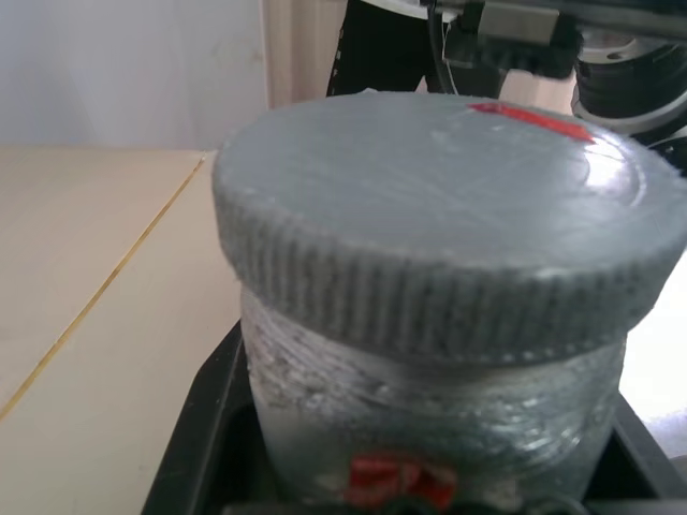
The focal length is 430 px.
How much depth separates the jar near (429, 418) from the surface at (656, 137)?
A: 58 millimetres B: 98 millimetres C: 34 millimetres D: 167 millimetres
D
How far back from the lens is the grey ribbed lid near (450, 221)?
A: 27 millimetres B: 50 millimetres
B
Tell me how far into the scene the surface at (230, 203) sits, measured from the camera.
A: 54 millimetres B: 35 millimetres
A
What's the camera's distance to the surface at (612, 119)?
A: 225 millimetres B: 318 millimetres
A
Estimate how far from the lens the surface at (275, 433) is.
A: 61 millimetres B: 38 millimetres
A
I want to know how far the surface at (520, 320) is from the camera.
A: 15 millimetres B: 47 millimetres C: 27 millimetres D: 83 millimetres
B
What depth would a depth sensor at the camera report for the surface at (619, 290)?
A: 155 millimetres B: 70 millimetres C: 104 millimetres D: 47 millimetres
D
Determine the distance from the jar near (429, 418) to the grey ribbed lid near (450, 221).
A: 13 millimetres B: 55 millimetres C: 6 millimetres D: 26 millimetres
D
